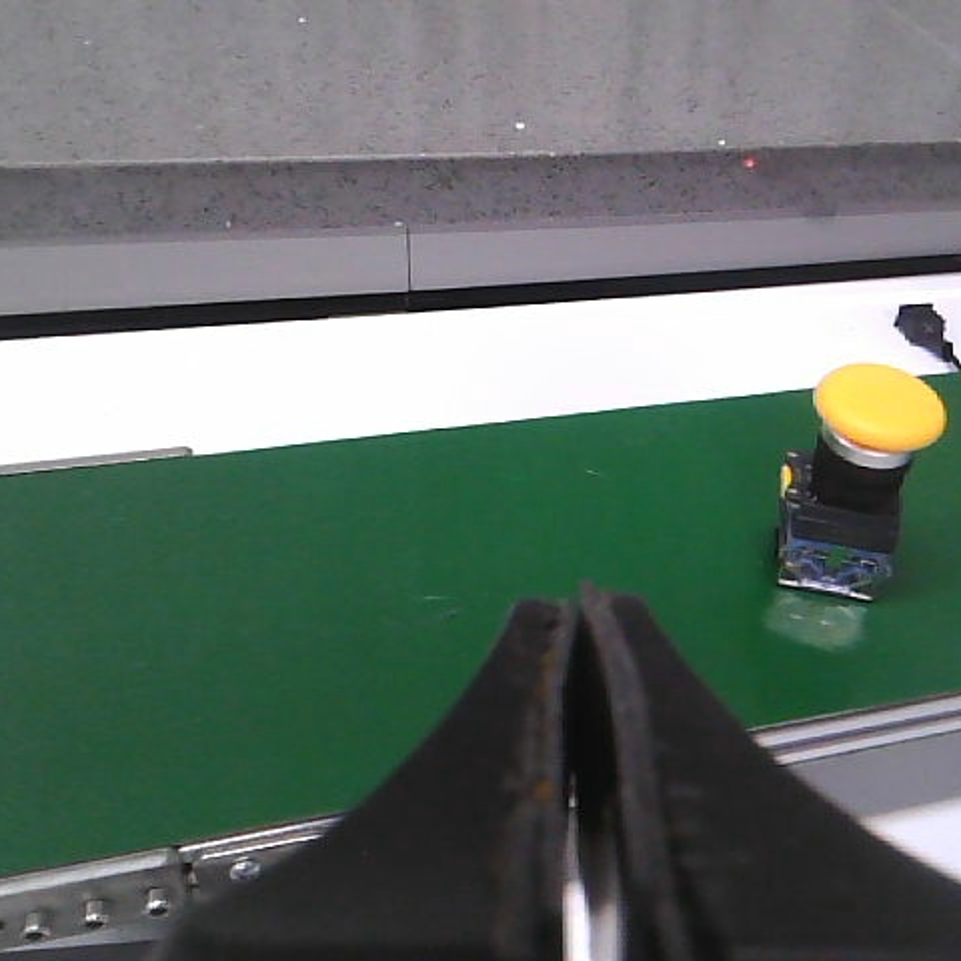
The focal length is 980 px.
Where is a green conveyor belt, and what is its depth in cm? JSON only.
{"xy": [205, 645], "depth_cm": 30.5}
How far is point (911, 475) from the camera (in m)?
0.39
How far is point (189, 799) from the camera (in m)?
0.27
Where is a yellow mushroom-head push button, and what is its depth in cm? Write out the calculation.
Location: (841, 499)
Edges: (812, 588), (892, 366)
Span in pixels = √((892 - 812)² + (588 - 366)²) = 236 px
Physical span ≈ 7.9 cm
Distance from the camera = focal length · physical span / span in pixels = 980 · 7.9 / 236 = 32.8 cm
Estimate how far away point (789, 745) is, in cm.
30.5
